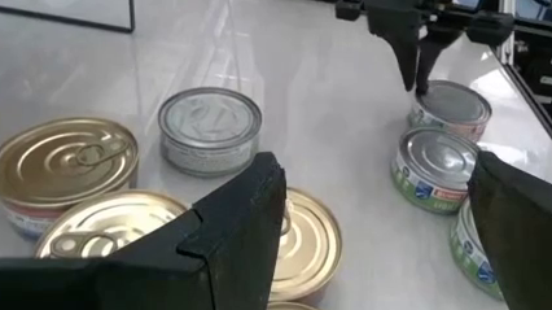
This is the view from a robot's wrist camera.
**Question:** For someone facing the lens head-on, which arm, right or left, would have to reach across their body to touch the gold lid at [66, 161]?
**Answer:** left

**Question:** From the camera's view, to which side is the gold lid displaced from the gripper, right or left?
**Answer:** left

